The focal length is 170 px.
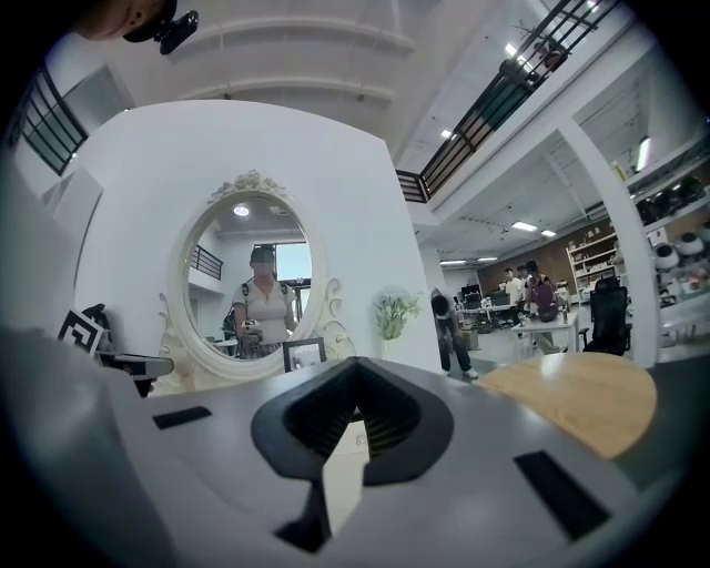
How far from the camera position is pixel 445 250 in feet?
14.59

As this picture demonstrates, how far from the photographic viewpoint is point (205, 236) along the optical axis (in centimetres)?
48.6

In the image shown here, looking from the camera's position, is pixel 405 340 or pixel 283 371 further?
pixel 405 340

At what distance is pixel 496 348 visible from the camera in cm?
297.1

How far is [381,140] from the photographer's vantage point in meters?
0.87

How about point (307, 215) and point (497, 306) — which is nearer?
point (307, 215)

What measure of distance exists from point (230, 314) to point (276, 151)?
2.326 ft

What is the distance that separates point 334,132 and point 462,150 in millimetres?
2721

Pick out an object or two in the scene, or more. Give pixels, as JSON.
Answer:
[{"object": "mirror", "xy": [249, 284]}]

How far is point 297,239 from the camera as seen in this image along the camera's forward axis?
1.863ft

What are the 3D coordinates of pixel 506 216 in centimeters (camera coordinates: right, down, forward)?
(342.5, -143.3, 298.2)

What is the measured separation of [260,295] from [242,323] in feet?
0.35

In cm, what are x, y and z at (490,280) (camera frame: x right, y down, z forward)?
(456.4, 4.4, 487.3)

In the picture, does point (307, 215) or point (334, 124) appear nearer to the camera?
point (307, 215)

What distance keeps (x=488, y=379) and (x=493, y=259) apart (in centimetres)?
600.4

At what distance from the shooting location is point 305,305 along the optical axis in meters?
0.51

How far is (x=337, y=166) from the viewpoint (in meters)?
0.68

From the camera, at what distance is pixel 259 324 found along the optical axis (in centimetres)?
47.4
